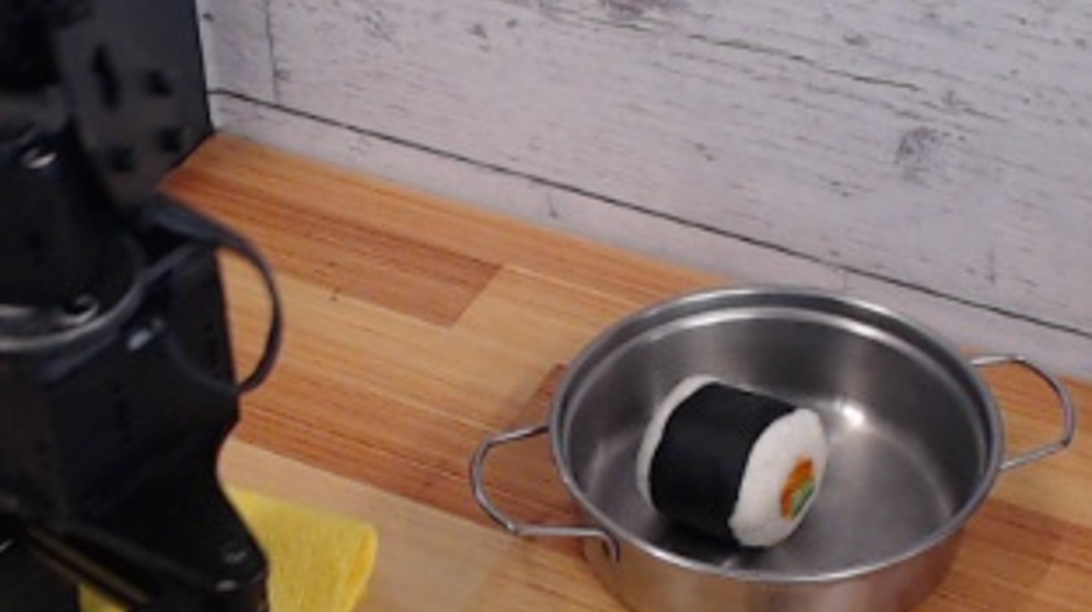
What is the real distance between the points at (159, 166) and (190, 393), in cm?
4.8
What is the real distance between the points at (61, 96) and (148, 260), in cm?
3.7
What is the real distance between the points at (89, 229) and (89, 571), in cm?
8.0
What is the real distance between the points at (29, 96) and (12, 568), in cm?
12.4
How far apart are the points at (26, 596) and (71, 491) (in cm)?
7.1
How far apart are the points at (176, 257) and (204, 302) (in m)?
0.014
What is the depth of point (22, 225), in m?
0.364
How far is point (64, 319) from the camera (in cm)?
37.6
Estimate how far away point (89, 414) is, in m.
0.394
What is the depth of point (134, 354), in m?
0.396
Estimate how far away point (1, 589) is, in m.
0.457
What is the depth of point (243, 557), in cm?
39.7
